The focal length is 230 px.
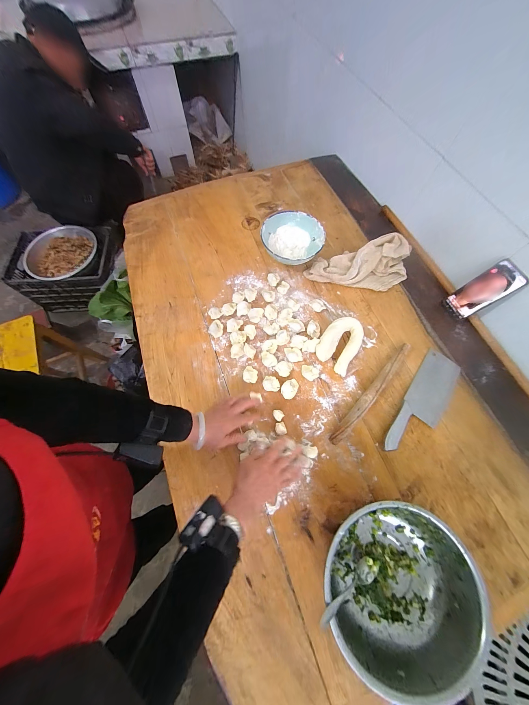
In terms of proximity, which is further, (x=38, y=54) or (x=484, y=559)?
(x=38, y=54)

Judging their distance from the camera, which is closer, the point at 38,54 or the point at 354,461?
the point at 354,461

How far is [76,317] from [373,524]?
5.424 feet

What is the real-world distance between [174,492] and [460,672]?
1.726 ft

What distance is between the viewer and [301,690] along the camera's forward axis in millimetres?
395

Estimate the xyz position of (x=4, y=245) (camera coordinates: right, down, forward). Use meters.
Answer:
(-1.674, -0.689, 1.503)

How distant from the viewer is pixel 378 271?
0.67 metres

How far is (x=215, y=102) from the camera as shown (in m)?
1.62

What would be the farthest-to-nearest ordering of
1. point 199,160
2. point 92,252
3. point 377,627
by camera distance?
point 199,160
point 92,252
point 377,627

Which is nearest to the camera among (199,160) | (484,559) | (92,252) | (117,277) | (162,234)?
(484,559)

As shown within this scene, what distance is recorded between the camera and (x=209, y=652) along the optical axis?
408 mm

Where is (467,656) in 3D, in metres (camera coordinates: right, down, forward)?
(0.301, 0.452, 0.347)

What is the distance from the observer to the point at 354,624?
0.40 meters

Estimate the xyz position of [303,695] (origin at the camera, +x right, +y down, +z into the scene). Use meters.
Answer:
(0.065, 0.576, 0.393)

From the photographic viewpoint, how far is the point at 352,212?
2.654ft

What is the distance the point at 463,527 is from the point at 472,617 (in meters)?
0.14

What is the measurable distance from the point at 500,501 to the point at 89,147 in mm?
1959

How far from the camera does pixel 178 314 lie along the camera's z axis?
64.5 cm

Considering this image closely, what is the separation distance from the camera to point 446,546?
0.41 metres

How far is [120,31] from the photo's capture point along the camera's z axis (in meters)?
1.09

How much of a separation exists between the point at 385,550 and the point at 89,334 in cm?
163.3

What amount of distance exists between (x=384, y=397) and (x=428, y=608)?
37.3cm

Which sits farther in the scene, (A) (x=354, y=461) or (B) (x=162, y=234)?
(B) (x=162, y=234)
